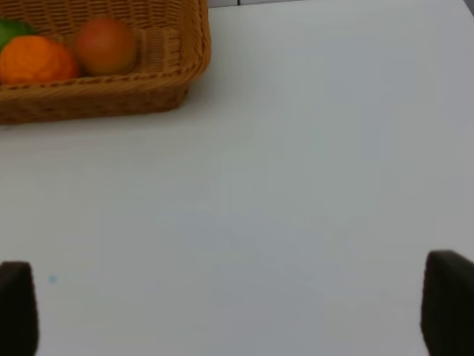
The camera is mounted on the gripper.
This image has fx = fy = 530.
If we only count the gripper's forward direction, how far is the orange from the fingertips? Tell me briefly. Looks like 38.9 cm.
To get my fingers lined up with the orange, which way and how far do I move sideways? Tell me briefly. Best guess: 15.5 cm to the left.
